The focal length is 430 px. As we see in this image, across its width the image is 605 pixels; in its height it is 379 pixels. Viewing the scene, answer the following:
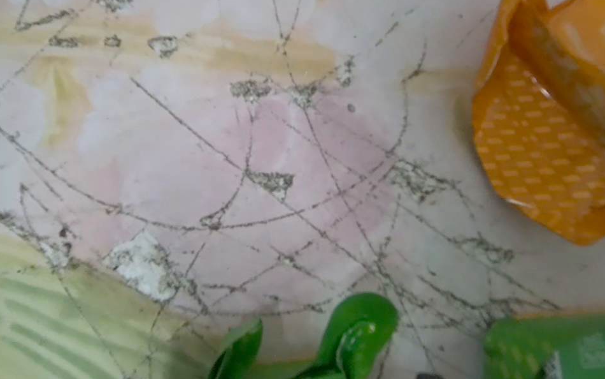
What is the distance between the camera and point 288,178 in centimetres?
11.8

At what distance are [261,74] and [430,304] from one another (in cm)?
7.4

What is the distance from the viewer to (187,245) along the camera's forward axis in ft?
0.377

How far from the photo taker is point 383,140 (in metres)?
0.120

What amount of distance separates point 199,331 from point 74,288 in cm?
3.5

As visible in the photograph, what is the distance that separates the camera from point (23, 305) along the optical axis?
112 mm

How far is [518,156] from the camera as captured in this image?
0.373ft

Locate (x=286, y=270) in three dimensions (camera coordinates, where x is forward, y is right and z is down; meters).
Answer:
(0.116, -0.005, 0.019)

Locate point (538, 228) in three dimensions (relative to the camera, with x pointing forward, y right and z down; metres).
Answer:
(0.120, 0.062, 0.009)

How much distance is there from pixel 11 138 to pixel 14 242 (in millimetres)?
27

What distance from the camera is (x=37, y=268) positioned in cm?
11.3

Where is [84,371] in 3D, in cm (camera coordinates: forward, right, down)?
(11.1, -5.7, 4.4)

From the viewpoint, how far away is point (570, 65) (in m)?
0.107

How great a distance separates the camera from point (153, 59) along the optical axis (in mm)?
119

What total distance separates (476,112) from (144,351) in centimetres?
10.4

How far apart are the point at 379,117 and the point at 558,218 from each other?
1.92 inches

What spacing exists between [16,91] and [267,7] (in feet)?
0.248

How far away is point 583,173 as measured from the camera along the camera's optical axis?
11.0 cm
